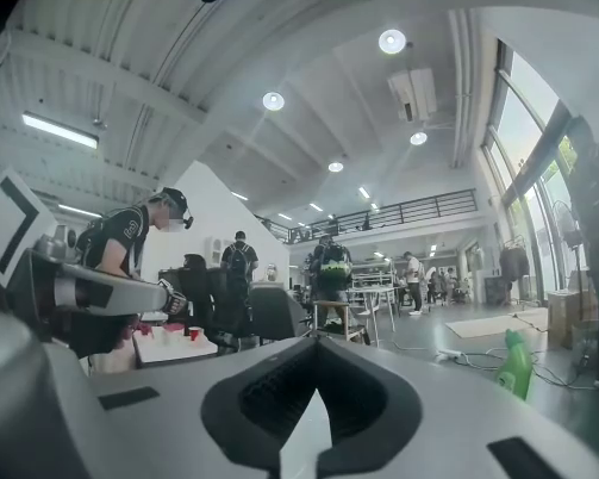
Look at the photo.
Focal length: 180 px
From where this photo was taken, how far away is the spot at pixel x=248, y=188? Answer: Maybe 834 centimeters.
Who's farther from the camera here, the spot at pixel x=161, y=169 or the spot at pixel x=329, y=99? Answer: The farther one is the spot at pixel x=329, y=99.
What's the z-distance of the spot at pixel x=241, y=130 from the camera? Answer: About 544 centimeters.
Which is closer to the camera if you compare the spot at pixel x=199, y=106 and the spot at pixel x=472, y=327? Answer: The spot at pixel x=199, y=106.
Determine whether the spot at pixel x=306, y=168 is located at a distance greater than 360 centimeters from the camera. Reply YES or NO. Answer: YES
